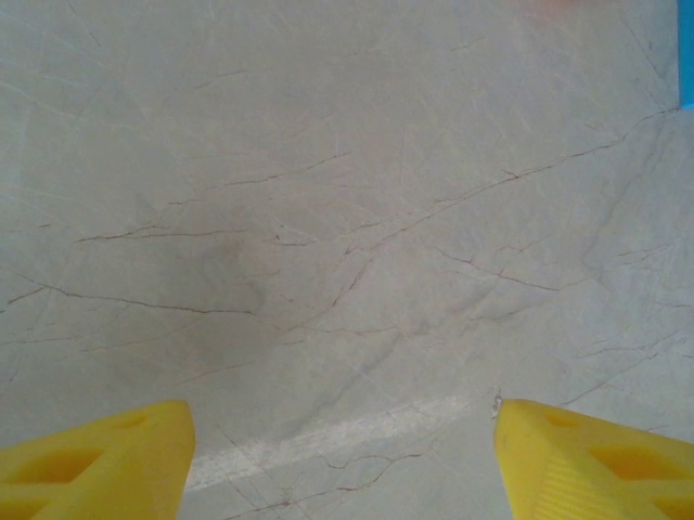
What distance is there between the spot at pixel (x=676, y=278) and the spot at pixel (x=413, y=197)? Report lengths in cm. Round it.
A string stretched from the spot at pixel (x=676, y=278) to the spot at pixel (x=413, y=197) would measure 14cm.
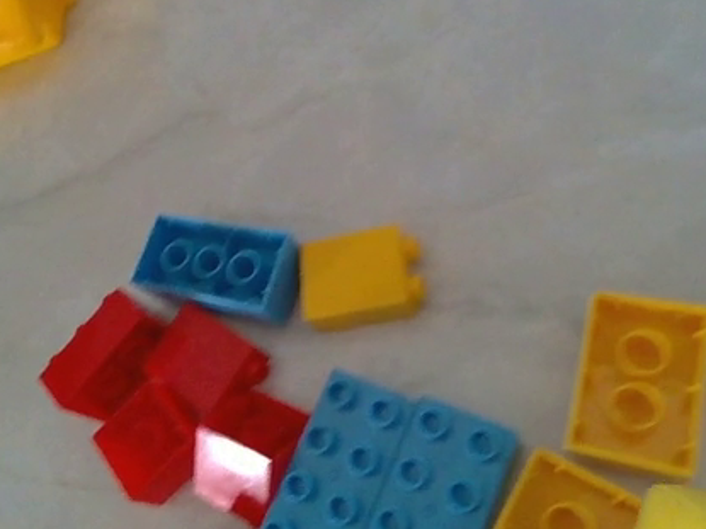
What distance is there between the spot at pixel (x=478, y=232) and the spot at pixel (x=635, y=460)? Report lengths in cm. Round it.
A string stretched from the spot at pixel (x=478, y=232) to the spot at pixel (x=635, y=460) would measure 10cm.
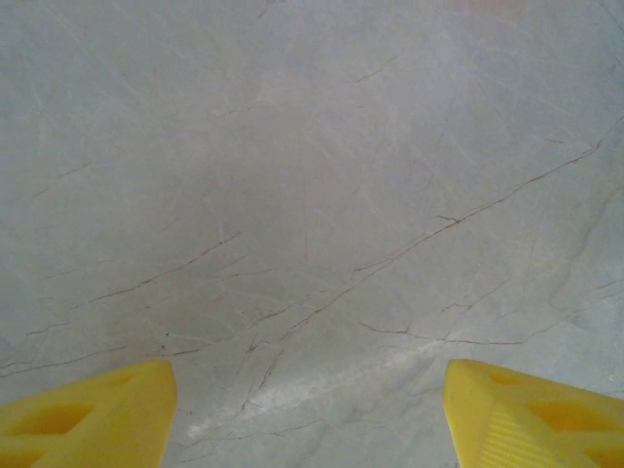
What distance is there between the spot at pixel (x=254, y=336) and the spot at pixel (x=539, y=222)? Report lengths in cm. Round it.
A string stretched from the spot at pixel (x=254, y=336) to the spot at pixel (x=539, y=222) would measure 10cm.
